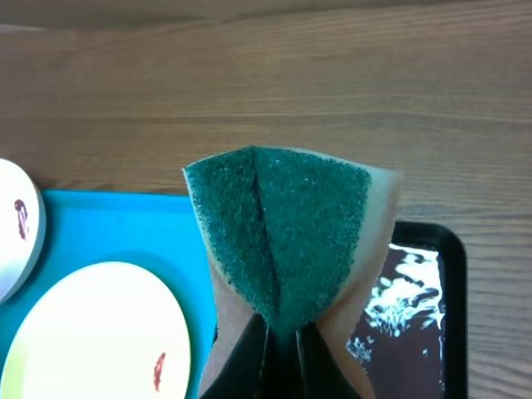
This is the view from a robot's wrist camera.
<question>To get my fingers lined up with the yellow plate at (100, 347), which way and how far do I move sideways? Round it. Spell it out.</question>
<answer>seventeen centimetres to the left</answer>
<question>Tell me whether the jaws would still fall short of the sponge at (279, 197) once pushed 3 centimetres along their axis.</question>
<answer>no</answer>
